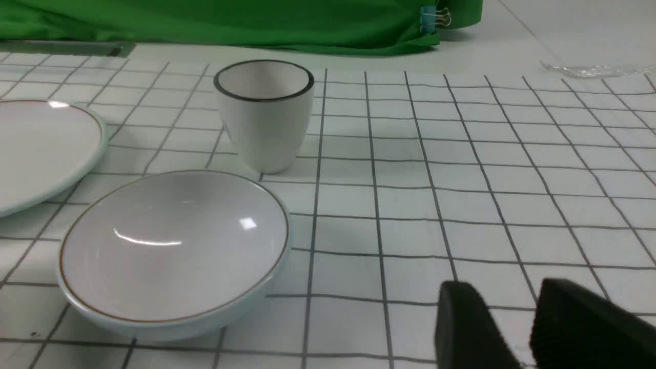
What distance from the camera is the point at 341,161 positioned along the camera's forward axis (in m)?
0.42

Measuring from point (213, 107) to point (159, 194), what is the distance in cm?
18.1

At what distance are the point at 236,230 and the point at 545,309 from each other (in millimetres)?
250

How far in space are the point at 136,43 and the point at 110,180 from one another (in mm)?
298

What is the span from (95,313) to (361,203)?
8.15 inches

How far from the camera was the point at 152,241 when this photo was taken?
1.077 feet

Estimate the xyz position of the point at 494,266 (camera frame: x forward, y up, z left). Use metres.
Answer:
(0.327, -0.052, -0.110)

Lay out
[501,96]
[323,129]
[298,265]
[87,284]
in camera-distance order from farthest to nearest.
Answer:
1. [501,96]
2. [323,129]
3. [298,265]
4. [87,284]

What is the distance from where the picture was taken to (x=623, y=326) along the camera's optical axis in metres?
0.09

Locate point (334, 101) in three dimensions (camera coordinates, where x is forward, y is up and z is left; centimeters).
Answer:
(50.6, 9.9, 0.3)

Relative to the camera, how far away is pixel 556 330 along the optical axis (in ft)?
0.34

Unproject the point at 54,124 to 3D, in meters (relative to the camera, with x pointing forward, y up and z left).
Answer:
(0.428, 0.063, 0.259)

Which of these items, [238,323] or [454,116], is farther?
[454,116]

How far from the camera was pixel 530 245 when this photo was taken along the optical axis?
0.34m

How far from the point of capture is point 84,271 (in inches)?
10.72

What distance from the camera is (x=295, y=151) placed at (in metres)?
0.39

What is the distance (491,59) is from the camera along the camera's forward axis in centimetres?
61.4

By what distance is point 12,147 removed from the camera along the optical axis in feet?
1.32

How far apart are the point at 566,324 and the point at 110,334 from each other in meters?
0.26

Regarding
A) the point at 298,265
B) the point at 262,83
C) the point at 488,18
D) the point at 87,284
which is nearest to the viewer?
the point at 87,284

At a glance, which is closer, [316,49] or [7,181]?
[7,181]

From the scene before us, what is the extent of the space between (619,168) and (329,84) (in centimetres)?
30.6

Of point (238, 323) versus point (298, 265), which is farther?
point (298, 265)
